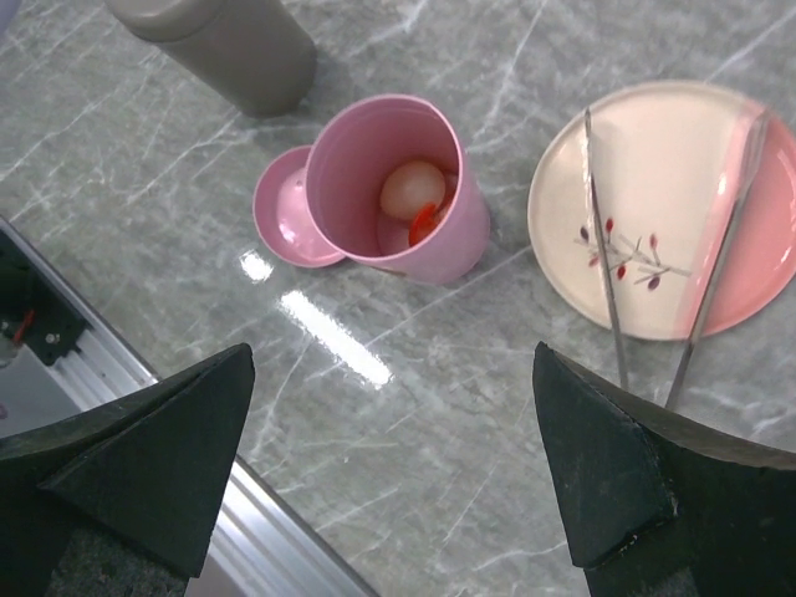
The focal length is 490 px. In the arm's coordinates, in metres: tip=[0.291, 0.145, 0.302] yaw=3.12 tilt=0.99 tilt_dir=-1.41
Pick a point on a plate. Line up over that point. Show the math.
Plate: at (667, 137)
Spot straight below the gripper: (494, 345)
Error right in the image ≈ 0.144 m
Error up in the image ≈ 0.169 m
Image right, in the arm's axes = (cos(yaw), sin(yaw)) = (cos(3.12), sin(3.12)) = (-1.000, 0.022)
Image up, in the arm's axes = (-sin(yaw), cos(yaw)) = (-0.022, -1.000)
Move = error right * image right + error up * image up = 0.144 * (-1.000, 0.022) + 0.169 * (-0.022, -1.000) = (-0.148, -0.166) m
New position = tip + move = (0.291, 0.145) + (-0.148, -0.166) = (0.143, -0.021) m
Distance to move = sqrt((-0.148)^2 + (-0.166)^2) = 0.222 m
Lined up to begin with (within 0.02 m)? 0.222 >= 0.02, so no
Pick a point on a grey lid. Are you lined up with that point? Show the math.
Grey lid: at (151, 19)
Spot straight below the gripper: (494, 345)
Error right in the image ≈ -0.224 m
Error up in the image ≈ 0.236 m
Image right, in the arm's axes = (cos(yaw), sin(yaw)) = (cos(3.12), sin(3.12)) = (-1.000, 0.022)
Image up, in the arm's axes = (-sin(yaw), cos(yaw)) = (-0.022, -1.000)
Move = error right * image right + error up * image up = -0.224 * (-1.000, 0.022) + 0.236 * (-0.022, -1.000) = (0.219, -0.241) m
New position = tip + move = (0.291, 0.145) + (0.219, -0.241) = (0.510, -0.096) m
Distance to move = sqrt(0.219^2 + (-0.241)^2) = 0.326 m
Lined up (within 0.02 m)? 0.326 >= 0.02, so no
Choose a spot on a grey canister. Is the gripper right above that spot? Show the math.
Grey canister: at (244, 46)
Spot straight below the gripper: (494, 345)
Error right in the image ≈ -0.189 m
Error up in the image ≈ 0.247 m
Image right, in the arm's axes = (cos(yaw), sin(yaw)) = (cos(3.12), sin(3.12)) = (-1.000, 0.022)
Image up, in the arm's axes = (-sin(yaw), cos(yaw)) = (-0.022, -1.000)
Move = error right * image right + error up * image up = -0.189 * (-1.000, 0.022) + 0.247 * (-0.022, -1.000) = (0.184, -0.251) m
New position = tip + move = (0.291, 0.145) + (0.184, -0.251) = (0.475, -0.106) m
Distance to move = sqrt(0.184^2 + (-0.251)^2) = 0.311 m
Lined up (within 0.02 m)? 0.311 >= 0.02, so no
